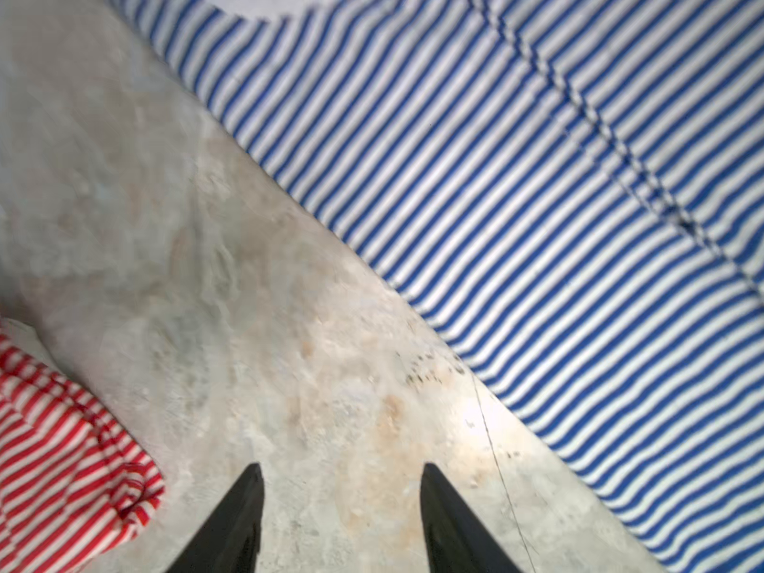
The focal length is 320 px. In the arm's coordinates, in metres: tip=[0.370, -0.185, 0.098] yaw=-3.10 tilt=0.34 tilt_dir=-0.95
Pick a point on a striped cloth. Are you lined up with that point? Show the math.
Striped cloth: pixel (25, 484)
Going straight down, the gripper lands at: (370, 352)
Offset right in the image ≈ -0.216 m
Offset up in the image ≈ -0.082 m
Image right, in the arm's axes = (cos(yaw), sin(yaw)) = (cos(-3.10), sin(-3.10)) = (-0.999, -0.042)
Image up, in the arm's axes = (-sin(yaw), cos(yaw)) = (0.042, -0.999)
Move = offset right × image right + offset up × image up = -0.216 × (-0.999, -0.042) + (-0.082) × (0.042, -0.999) = (0.212, 0.091) m
Target = tip + move = (0.370, -0.185) + (0.212, 0.091) = (0.582, -0.094) m
Length of the move = √(0.212² + 0.091²) = 0.231 m
Lined up (within 0.02 m)? 0.231 ≥ 0.02, so no
